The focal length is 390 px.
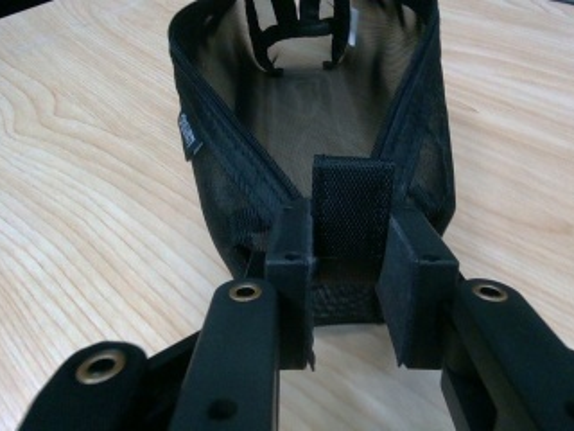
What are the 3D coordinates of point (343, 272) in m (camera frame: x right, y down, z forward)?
(0.014, 0.014, 0.094)

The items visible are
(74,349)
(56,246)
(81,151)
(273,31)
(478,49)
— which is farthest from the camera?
(478,49)

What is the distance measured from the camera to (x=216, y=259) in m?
0.175

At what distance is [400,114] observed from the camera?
0.120 meters

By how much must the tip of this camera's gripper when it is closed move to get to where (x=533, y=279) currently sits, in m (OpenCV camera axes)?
(0.087, 0.020, 0.043)

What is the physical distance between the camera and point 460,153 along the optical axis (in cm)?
20.8

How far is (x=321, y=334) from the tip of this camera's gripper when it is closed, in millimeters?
53

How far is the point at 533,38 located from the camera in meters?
0.285

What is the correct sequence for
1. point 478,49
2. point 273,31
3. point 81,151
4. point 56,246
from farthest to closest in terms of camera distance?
point 478,49
point 273,31
point 81,151
point 56,246

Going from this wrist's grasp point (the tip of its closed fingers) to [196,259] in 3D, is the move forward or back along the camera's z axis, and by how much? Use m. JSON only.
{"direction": "forward", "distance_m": 0.064}

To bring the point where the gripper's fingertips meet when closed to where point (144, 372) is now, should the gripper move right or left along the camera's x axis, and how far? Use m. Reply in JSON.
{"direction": "left", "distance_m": 0.036}

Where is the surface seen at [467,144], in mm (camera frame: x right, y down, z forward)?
(100, -39, 212)

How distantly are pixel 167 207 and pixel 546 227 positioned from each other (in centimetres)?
18.0

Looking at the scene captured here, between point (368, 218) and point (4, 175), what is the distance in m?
0.226

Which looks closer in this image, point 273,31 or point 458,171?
point 458,171

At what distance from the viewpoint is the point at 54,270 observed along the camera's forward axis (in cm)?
17.9

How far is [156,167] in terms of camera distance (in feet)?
0.720

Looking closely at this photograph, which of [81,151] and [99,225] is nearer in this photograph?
[99,225]

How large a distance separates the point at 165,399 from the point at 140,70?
0.926ft

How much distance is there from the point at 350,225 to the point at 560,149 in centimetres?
18.0

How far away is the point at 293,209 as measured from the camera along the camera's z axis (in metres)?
0.095

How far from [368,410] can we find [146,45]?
0.312 m

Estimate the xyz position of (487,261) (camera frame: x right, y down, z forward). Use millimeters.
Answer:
(86, 20, 163)

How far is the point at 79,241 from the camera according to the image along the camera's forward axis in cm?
18.9

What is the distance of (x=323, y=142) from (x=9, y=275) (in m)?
0.165

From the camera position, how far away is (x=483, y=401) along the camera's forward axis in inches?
2.53

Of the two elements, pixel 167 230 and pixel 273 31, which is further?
pixel 273 31
